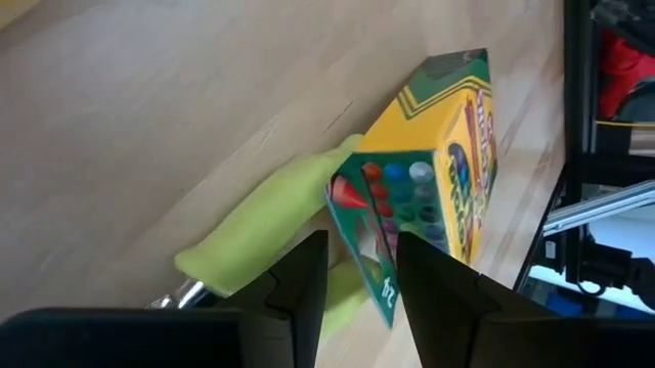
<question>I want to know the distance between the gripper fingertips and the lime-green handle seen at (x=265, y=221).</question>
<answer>roughly 3.3 cm</answer>
